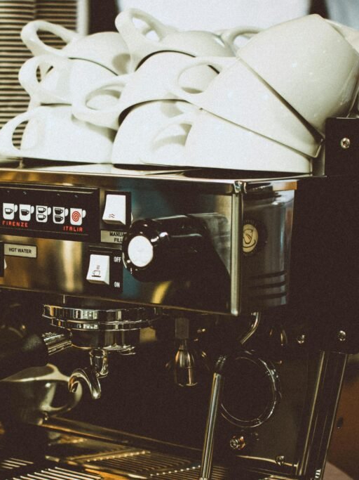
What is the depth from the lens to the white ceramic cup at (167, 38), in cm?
146.4
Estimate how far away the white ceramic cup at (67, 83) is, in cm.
152.1
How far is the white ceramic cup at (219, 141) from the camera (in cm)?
136.8
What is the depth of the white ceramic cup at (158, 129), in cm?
143.9
